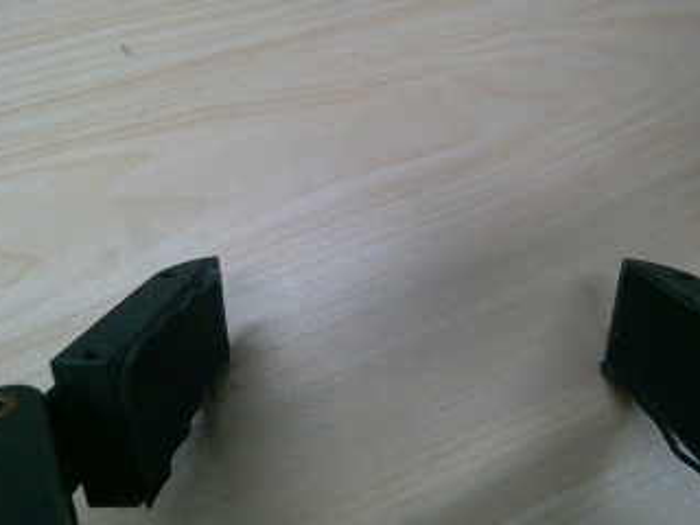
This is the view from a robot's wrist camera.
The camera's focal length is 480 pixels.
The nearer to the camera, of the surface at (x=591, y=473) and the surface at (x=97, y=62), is the surface at (x=591, y=473).
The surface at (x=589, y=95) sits 13.5 centimetres from the camera.
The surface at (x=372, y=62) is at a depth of 14.5 centimetres.
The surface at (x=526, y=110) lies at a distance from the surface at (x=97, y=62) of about 13.1 centimetres.
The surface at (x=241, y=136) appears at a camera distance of 13.4 centimetres.
